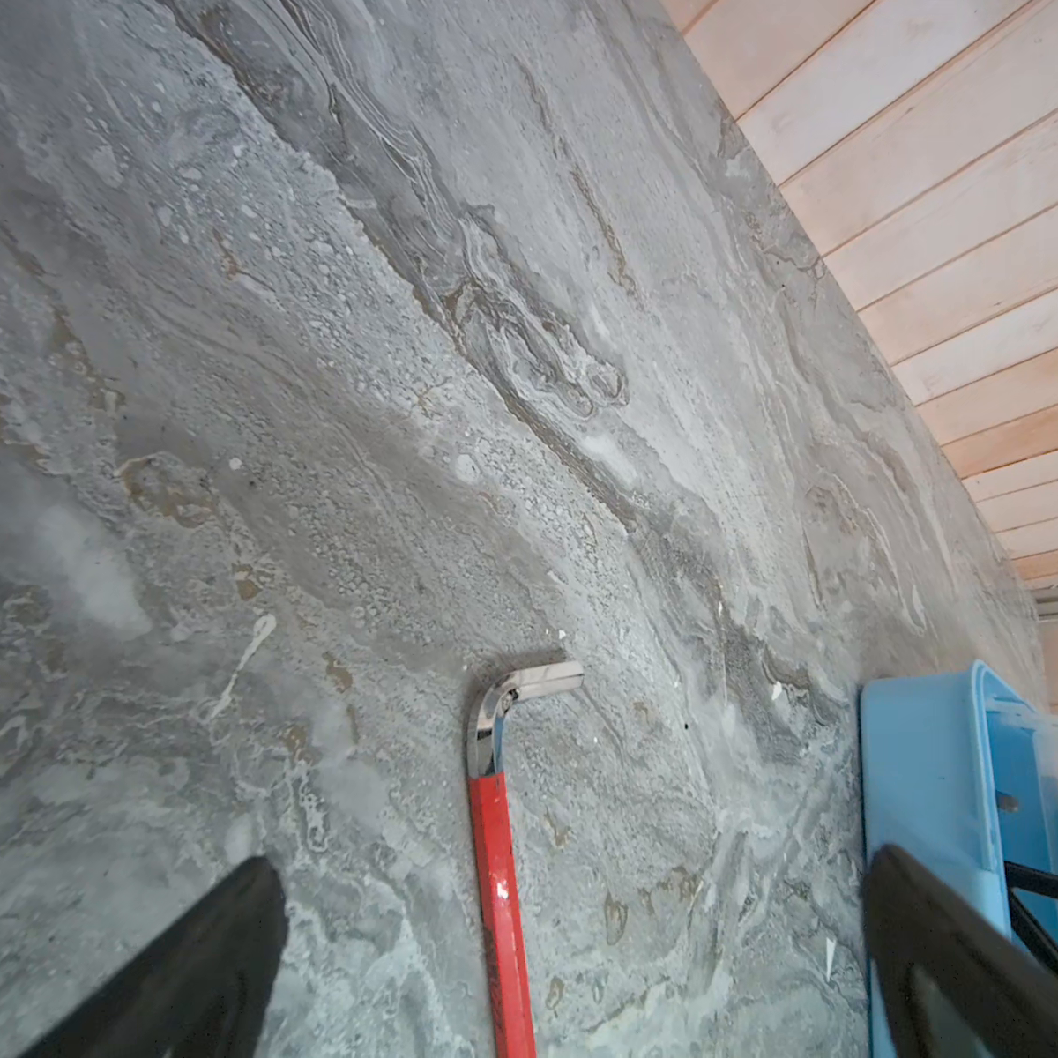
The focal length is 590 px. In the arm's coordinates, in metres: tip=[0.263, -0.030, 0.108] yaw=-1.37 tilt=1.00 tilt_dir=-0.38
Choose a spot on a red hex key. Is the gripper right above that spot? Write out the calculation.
Red hex key: at (501, 880)
Where the gripper would land: (328, 832)
Gap right in the picture ≈ 0.055 m
Gap up in the picture ≈ -0.016 m
Picture right, in the arm's axes = (cos(yaw), sin(yaw)) = (cos(-1.37), sin(-1.37)) = (0.199, -0.980)
Picture up, in the arm's axes = (-sin(yaw), cos(yaw)) = (0.980, 0.199)
Move = gap right × picture right + gap up × picture up = 0.055 × (0.199, -0.980) + (-0.016) × (0.980, 0.199) = (-0.005, -0.057) m
Target = tip + move = (0.263, -0.030) + (-0.005, -0.057) = (0.258, -0.087) m
Distance to move = √((-0.005)² + (-0.057)²) = 0.057 m
Lined up (within 0.02 m)? 0.057 ≥ 0.02, so no
